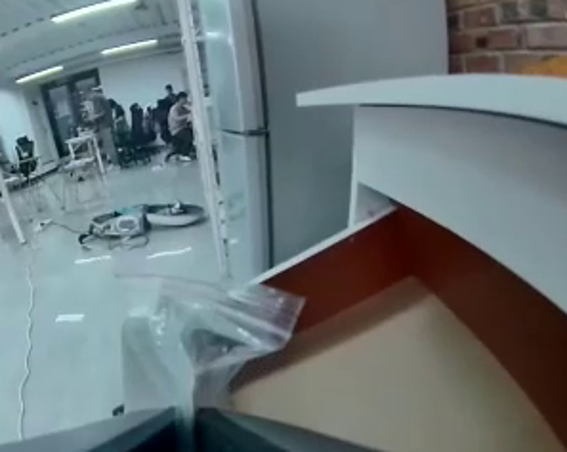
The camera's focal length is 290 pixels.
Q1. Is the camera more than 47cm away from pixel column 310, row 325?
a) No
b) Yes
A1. a

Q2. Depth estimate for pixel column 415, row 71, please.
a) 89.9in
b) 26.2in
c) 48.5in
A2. b

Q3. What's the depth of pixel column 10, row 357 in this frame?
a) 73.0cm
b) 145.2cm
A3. a

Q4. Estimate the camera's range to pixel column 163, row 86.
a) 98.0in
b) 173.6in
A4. b

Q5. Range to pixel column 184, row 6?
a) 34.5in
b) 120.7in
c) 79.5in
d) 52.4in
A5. a

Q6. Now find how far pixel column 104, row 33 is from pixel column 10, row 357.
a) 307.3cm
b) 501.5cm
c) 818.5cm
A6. b

